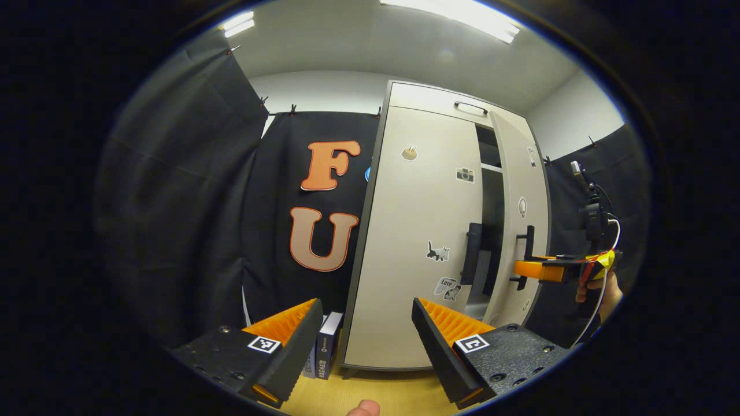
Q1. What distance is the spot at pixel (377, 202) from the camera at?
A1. 37.7 cm

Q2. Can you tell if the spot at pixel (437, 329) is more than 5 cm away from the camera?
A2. Yep

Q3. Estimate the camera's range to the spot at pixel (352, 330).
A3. 32.9 cm

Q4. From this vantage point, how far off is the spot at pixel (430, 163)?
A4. 39.2 cm

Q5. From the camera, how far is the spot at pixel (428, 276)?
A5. 34.8 cm

